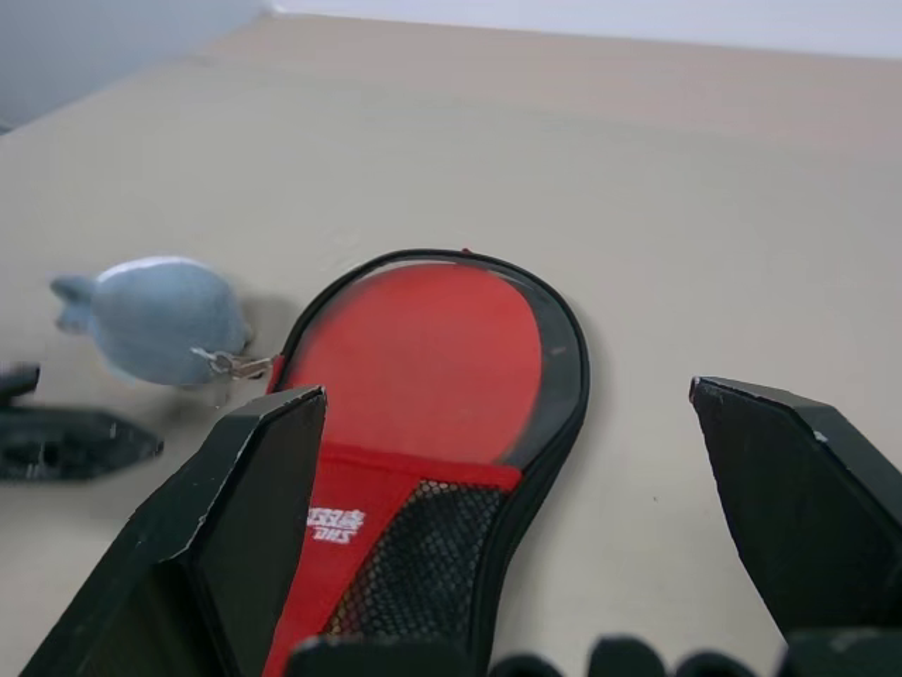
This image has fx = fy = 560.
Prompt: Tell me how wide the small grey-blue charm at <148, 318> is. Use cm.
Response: Approx. 6.7 centimeters.

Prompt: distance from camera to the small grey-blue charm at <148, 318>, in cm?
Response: Approx. 28.5 centimeters.

